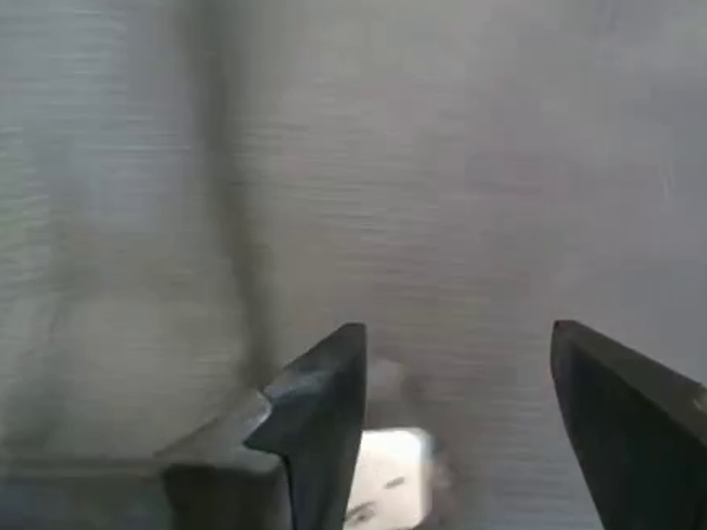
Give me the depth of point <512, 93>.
I'd estimate 157 mm.
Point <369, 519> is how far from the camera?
The camera is 147 mm from point <369, 519>.
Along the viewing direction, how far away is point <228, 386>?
152 mm.
